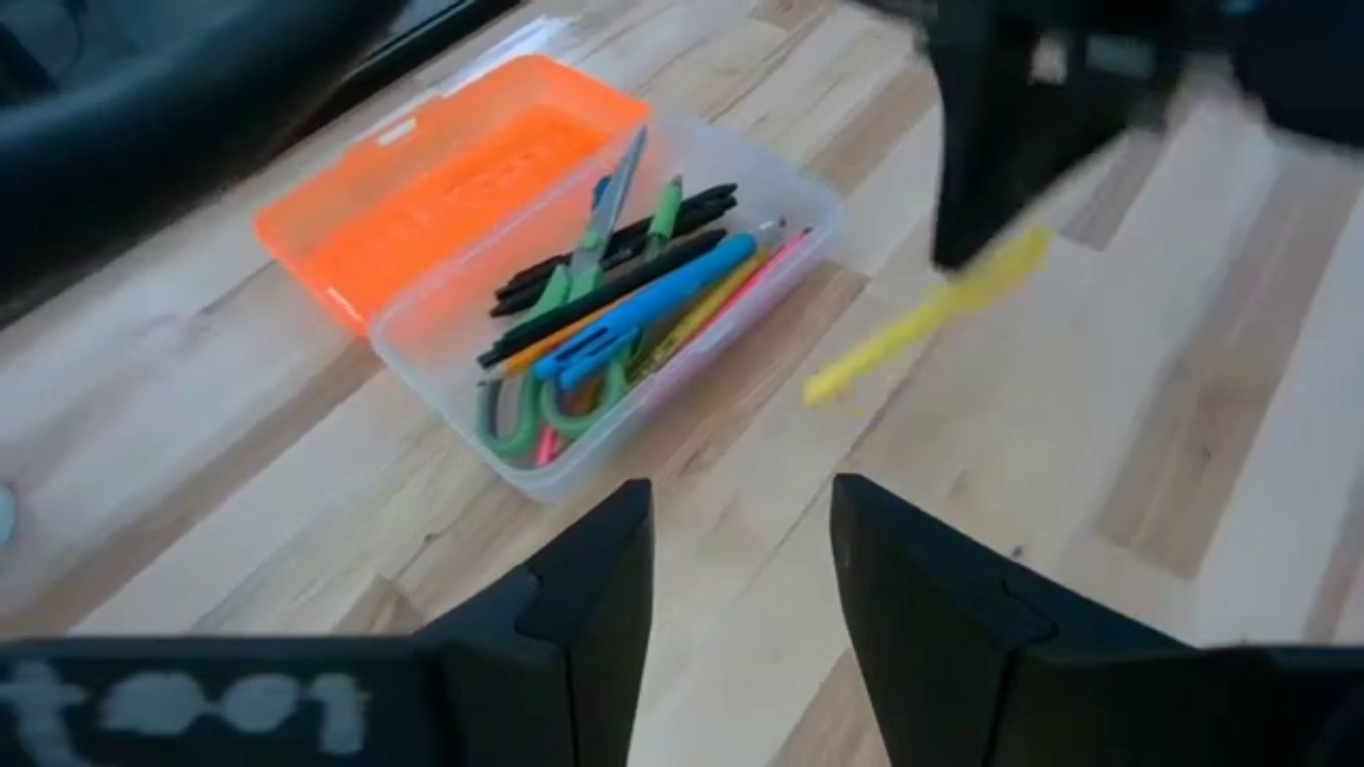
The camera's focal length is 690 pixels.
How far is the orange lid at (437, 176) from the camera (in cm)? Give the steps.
True size ≈ 21.5 cm
Endpoints: (301, 280), (577, 71)
Size in the image = √((577 − 301)² + (280 − 71)²) = 346 px
Distance = focal length × true size ÷ size in the image = 690 × 21.5 ÷ 346 = 42.9 cm
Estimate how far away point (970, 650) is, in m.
0.066
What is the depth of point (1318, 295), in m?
0.325
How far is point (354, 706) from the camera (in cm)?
3.5
